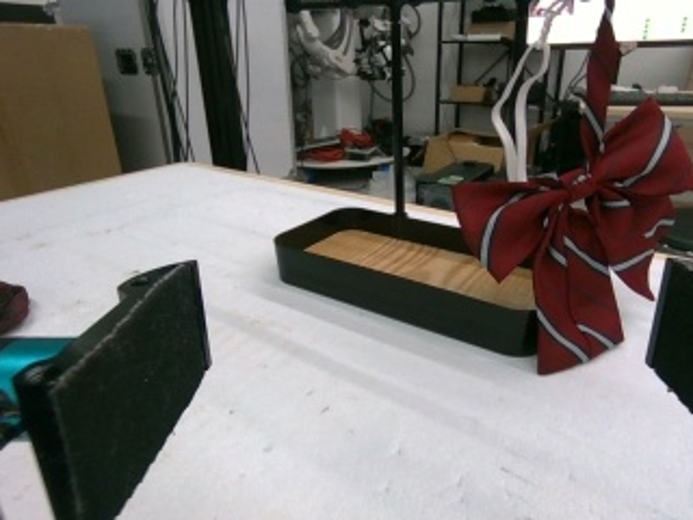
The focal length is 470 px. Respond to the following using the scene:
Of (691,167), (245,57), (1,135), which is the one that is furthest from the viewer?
(245,57)

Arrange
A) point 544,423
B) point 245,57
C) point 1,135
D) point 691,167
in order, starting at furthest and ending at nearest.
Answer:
point 245,57 → point 1,135 → point 691,167 → point 544,423

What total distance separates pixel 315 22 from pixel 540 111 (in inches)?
56.83

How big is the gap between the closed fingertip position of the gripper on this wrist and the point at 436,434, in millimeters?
121

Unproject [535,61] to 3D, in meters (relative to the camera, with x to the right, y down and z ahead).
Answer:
(0.104, -0.109, 0.250)

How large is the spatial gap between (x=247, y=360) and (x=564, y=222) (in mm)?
187

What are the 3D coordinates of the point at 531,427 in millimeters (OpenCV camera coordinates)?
(83, 76, 206)

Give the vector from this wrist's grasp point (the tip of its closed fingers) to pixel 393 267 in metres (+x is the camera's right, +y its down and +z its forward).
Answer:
(0.018, -0.001, 0.230)

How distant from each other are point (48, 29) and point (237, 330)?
6.310ft

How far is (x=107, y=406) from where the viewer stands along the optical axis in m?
0.06

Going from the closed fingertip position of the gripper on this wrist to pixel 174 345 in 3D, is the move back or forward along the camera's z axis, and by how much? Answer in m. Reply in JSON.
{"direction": "back", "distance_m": 0.030}

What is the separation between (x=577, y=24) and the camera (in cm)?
144.8

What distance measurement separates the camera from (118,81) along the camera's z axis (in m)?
2.19

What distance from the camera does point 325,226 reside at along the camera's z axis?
0.40 m

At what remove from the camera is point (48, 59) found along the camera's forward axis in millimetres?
1730

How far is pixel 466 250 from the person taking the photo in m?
0.35

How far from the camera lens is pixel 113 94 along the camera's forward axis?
2230mm

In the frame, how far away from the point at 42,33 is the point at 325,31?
63.07 inches

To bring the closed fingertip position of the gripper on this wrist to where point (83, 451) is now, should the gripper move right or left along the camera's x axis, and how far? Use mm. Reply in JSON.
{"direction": "left", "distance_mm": 48}

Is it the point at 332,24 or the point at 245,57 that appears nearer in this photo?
the point at 245,57

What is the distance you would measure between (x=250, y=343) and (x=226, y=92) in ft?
4.22

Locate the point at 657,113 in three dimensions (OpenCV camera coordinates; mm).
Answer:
(168, -79, 242)

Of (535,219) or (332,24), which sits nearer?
(535,219)

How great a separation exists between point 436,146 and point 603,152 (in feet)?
8.11

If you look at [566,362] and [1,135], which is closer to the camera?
[566,362]

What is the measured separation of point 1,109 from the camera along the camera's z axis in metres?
1.67

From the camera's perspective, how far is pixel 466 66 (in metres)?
3.09
